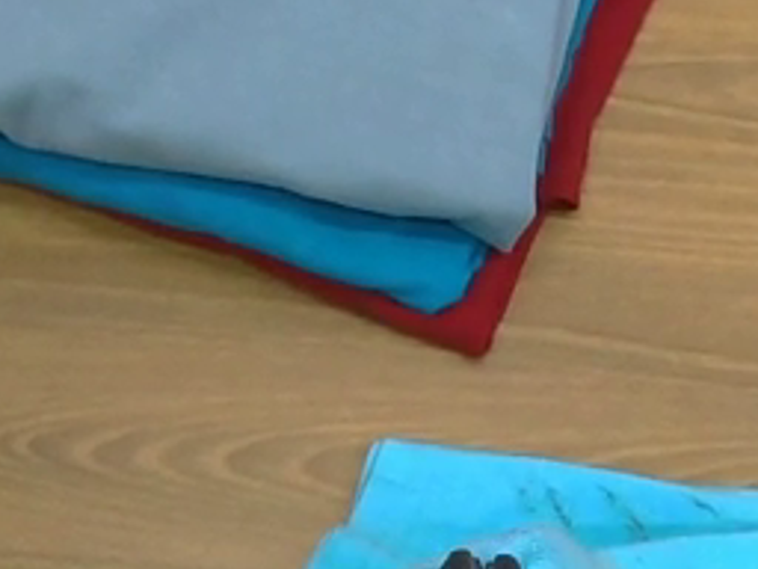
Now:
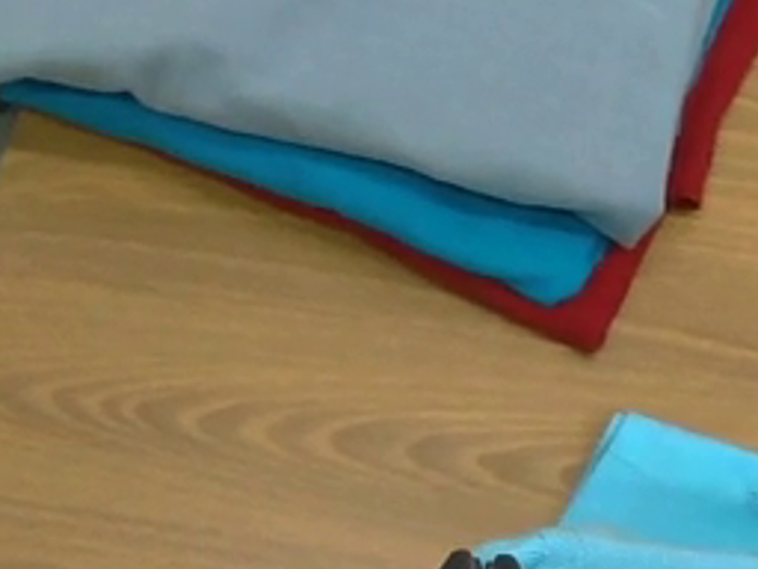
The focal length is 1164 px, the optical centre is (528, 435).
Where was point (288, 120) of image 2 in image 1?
[158, 148]
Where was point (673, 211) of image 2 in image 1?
[551, 213]
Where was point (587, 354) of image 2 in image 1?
[475, 358]
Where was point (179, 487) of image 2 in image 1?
[76, 519]
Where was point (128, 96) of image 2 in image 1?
out of view
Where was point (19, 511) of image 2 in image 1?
out of view
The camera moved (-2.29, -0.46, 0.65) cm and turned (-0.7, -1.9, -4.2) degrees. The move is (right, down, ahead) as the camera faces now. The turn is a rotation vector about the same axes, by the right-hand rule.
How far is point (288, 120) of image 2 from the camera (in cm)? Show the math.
In image 1: (158, 148)
Lens distortion: small
Without the rotation = (158, 148) rotated by (0.7, 1.9, 4.2) degrees = (221, 111)
Disparity in x = 221 - 288 = -67 px
Pixels from centre = 221 - 528 = -307 px
Depth = (focal length × move right - pixels from centre × move ahead) / disparity = (1164 × (-2.29) - (-307) × 0.65) / (-67) = (-2665.56 - (-199.55)) / (-67) = -2466.01 / (-67) = 36.8 cm
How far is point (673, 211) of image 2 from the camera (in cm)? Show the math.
In image 1: (551, 213)
Lens distortion: small
Without the rotation = (551, 213) rotated by (0.7, 1.9, 4.2) degrees = (607, 202)
Disparity in x = 607 - 673 = -66 px
Pixels from centre = 607 - 528 = 79 px
Depth = (focal length × move right - pixels from centre × move ahead) / disparity = (1164 × (-2.29) - 79 × 0.65) / (-66) = (-2665.56 - 51.35) / (-66) = -2716.91 / (-66) = 41.2 cm
